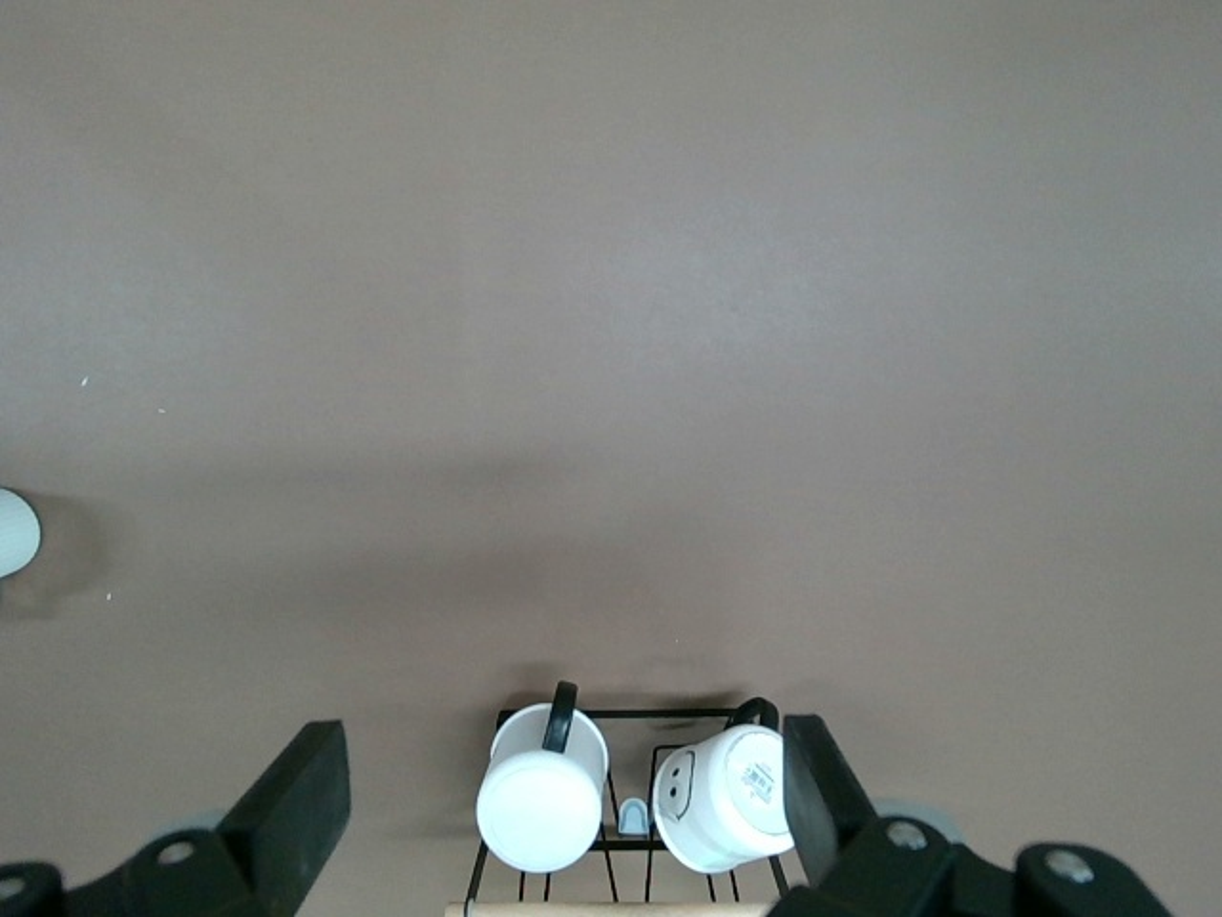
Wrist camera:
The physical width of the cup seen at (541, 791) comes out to 8.2 cm.
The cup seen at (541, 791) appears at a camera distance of 50.2 cm.
